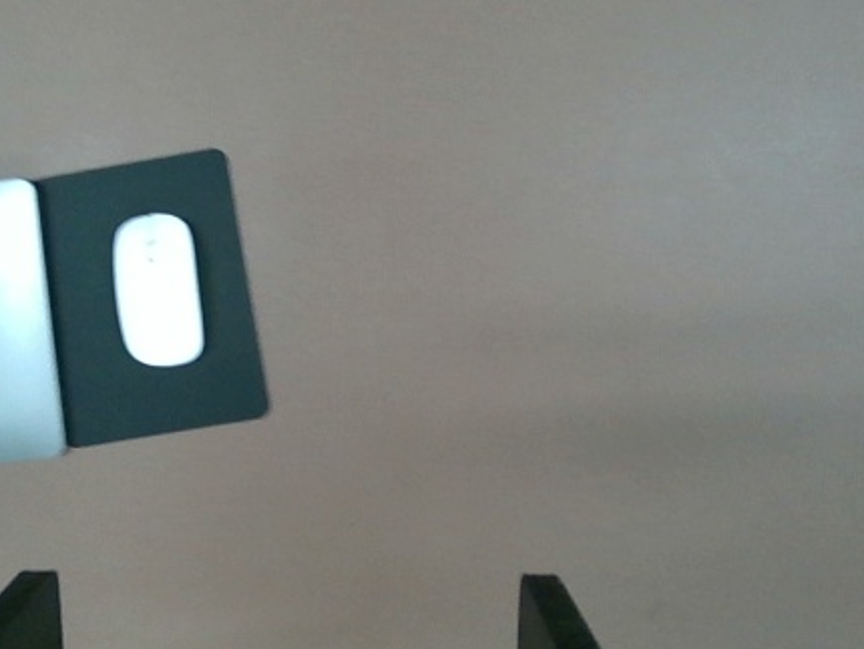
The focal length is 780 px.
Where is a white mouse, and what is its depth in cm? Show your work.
Position in the image: (155, 260)
Edge pixels: (148, 213), (166, 367)
Span in the image = √((166 − 148)² + (367 − 213)²) = 155 px
True span ≈ 11.7 cm
Distance = focal length × true span ÷ span in the image = 780 × 11.7 ÷ 155 = 58.9 cm
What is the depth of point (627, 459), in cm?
60.7
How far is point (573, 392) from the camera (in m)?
0.603
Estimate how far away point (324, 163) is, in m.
0.588
